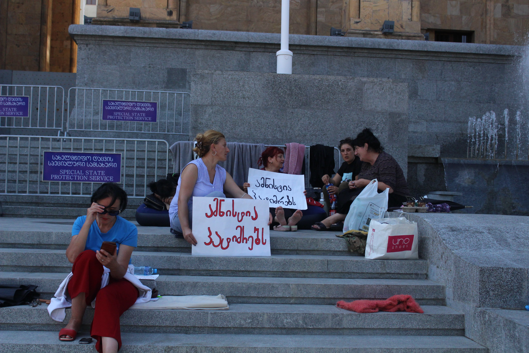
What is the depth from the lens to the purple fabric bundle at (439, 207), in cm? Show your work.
Opposite edges: (426, 206), (449, 206)
Actual span parallel to the image plane ≈ 31.0 cm
Span in pixels = 449 - 426 = 23 px
Focal length ≈ 450 px
Depth = focal length * actual span / span in pixels = 450 * 31.0 / 23 = 606.5 cm
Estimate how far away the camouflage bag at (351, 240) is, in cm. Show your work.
Opposite edges: (335, 235), (367, 235)
Actual span parallel to the image plane ≈ 35.2 cm
Span in pixels = 367 - 335 = 32 px
Depth = focal length * actual span / span in pixels = 450 * 35.2 / 32 = 495.0 cm
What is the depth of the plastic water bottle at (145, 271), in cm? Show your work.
Opposite edges: (134, 270), (157, 270)
Actual span parallel to the image plane ≈ 23.1 cm
Span in pixels = 157 - 134 = 23 px
Depth = focal length * actual span / span in pixels = 450 * 23.1 / 23 = 452.0 cm
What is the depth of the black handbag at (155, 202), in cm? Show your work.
Opposite edges: (149, 194), (165, 210)
Actual span parallel to the image plane ≈ 32.2 cm
Span in pixels = sqrt((165 - 149)^2 + (210 - 194)^2) = 23 px
Depth = focal length * actual span / span in pixels = 450 * 32.2 / 23 = 630.0 cm
